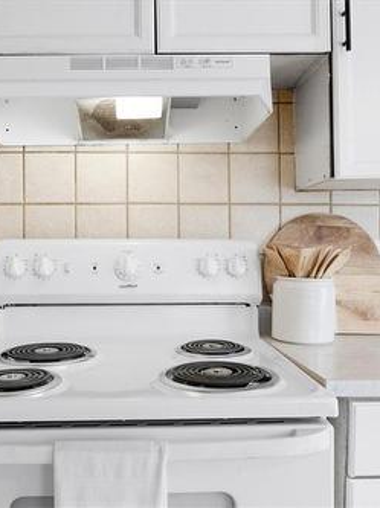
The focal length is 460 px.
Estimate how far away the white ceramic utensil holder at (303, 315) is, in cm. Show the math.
Edges: (303, 277), (303, 344)
Physical size: about 17.1 cm
Size in the image = 344 - 277 = 67 px
Distance from the camera = focal length * physical size / size in the image = 460 * 17.1 / 67 = 117.4 cm
